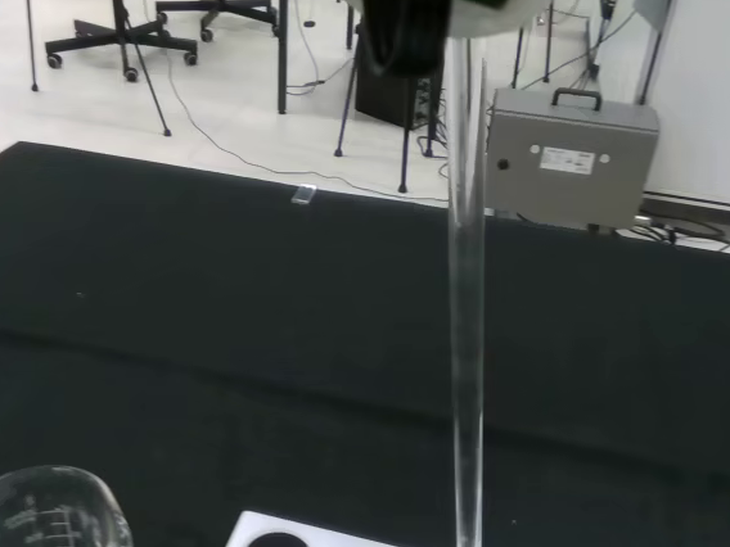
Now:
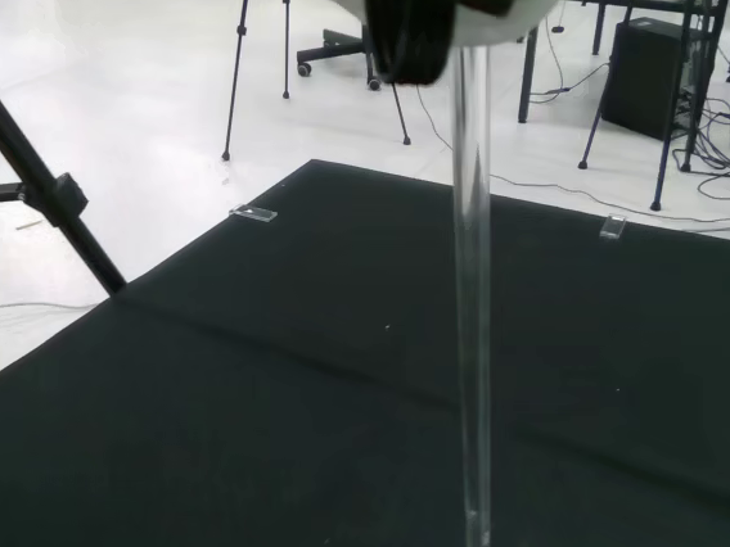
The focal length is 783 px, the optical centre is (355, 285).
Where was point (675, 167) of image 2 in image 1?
[419, 153]
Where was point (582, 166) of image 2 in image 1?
[338, 154]
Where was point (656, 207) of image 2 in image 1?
[402, 189]
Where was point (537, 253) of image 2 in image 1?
[236, 220]
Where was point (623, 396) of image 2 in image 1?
[294, 334]
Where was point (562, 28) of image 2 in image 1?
[313, 23]
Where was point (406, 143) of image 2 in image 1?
[166, 134]
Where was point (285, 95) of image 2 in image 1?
[34, 88]
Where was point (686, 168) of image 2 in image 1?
[429, 154]
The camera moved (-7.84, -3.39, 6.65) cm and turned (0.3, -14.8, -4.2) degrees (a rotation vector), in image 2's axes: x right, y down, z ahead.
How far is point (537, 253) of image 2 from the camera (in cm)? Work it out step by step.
Same point in image 1: (236, 220)
Lens distortion: small
Without the rotation = (236, 220) rotated by (-0.3, 14.8, 4.2) degrees = (444, 223)
Parallax in x = 444 - 537 = -93 px
Pixels from centre = 444 - 355 = 89 px
Depth = (focal length * move right - pixels from centre * move ahead) / parallax = (783 * (-7.84) - 89 * 6.65) / (-93) = (-6138.72 - 591.85) / (-93) = -6730.57 / (-93) = 72.4 cm
